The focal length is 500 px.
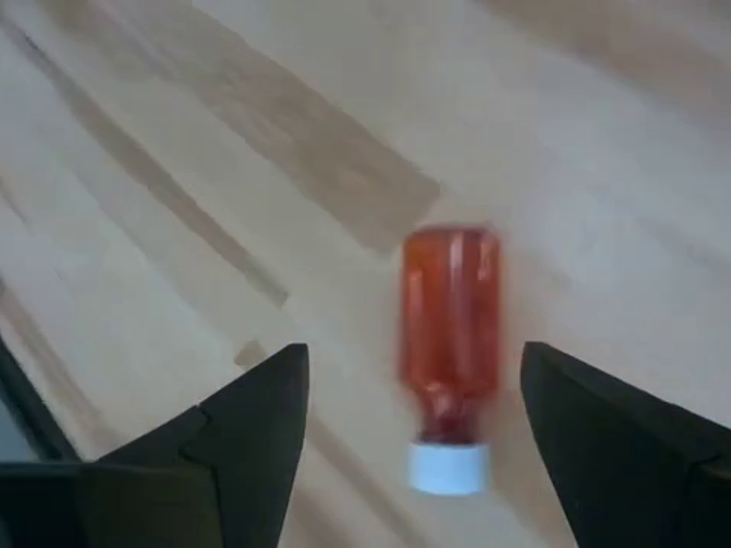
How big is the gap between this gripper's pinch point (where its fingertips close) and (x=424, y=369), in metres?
0.093

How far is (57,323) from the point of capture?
293mm

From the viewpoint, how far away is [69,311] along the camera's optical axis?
11.50 inches

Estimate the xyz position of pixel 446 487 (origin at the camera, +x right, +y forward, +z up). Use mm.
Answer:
(31, 187, -81)

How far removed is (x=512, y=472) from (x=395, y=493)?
0.052 m

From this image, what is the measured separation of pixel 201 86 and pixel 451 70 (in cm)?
15.1

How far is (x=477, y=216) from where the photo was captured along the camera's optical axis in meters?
0.235

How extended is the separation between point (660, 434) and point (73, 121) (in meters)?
0.370

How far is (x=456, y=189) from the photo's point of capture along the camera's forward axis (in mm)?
241

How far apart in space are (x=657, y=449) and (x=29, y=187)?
14.78 inches

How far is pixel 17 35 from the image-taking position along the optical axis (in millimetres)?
362

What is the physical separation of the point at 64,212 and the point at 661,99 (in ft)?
1.107

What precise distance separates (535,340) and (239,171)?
7.09 inches

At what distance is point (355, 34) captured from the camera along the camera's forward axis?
0.911 feet

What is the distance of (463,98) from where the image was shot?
0.250 metres

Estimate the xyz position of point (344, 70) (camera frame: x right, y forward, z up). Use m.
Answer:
(-0.011, 0.274, 0.112)

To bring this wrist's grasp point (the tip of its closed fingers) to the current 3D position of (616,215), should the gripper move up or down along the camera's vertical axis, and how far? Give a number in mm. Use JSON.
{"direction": "up", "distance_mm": 45}

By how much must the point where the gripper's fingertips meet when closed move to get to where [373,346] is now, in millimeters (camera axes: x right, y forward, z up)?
(-7, 126, -15)

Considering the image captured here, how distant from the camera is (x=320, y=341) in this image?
24.2cm

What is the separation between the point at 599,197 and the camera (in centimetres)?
22.1

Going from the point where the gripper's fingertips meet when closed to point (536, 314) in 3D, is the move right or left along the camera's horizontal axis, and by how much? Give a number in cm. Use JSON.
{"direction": "right", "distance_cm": 6.4}

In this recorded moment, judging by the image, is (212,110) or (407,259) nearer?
(407,259)

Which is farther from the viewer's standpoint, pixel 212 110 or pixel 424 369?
pixel 212 110

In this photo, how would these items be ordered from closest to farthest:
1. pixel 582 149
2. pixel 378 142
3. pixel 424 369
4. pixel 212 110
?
pixel 424 369 → pixel 582 149 → pixel 378 142 → pixel 212 110

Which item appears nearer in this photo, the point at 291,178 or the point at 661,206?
the point at 661,206

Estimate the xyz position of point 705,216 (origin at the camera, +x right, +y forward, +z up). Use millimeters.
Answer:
(144, 207, 24)

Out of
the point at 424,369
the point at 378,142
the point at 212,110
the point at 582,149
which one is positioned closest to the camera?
the point at 424,369
